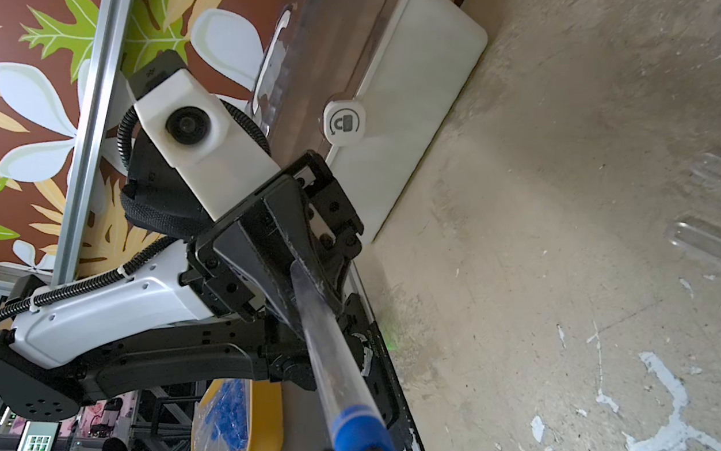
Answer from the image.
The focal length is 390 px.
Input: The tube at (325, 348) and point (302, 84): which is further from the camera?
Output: point (302, 84)
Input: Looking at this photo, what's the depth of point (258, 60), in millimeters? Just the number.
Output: 583
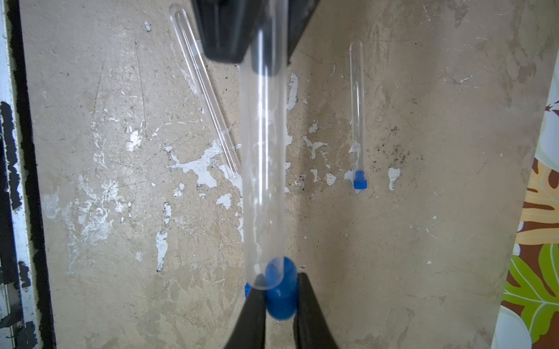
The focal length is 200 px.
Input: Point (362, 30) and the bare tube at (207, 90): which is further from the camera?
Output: point (362, 30)
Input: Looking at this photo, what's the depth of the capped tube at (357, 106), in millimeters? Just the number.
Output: 238
